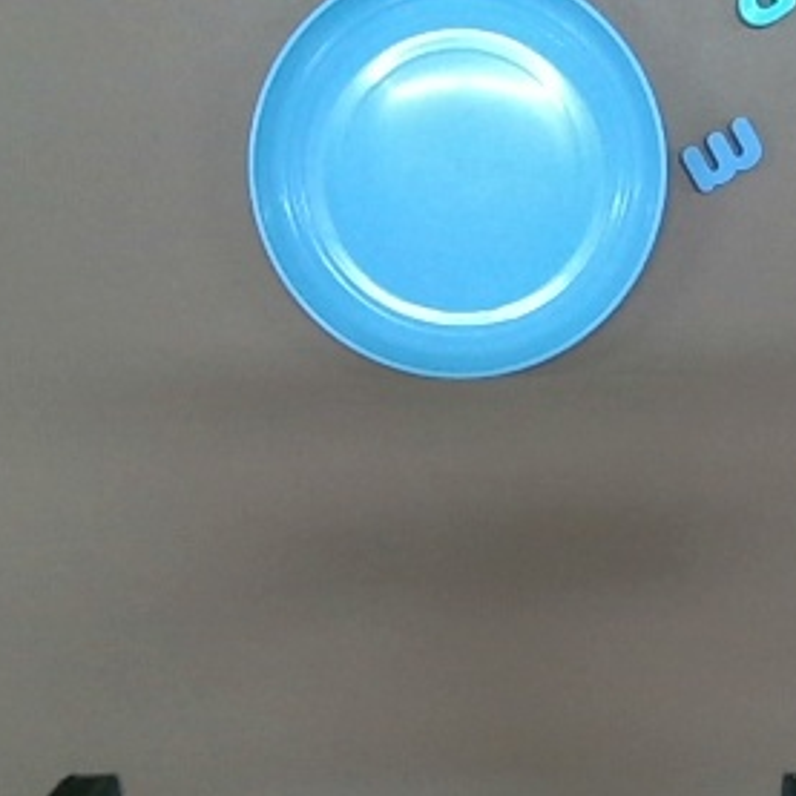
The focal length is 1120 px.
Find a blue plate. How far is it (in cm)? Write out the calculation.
Location: (464, 165)
Edges: (248, 168), (668, 168)
Size in the image = 668 - 248 = 420 px
True size ≈ 20.0 cm
Depth = focal length * true size / size in the image = 1120 * 20.0 / 420 = 53.3 cm
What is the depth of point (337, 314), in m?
0.55
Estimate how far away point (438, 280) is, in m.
0.56
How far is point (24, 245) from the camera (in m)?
0.56
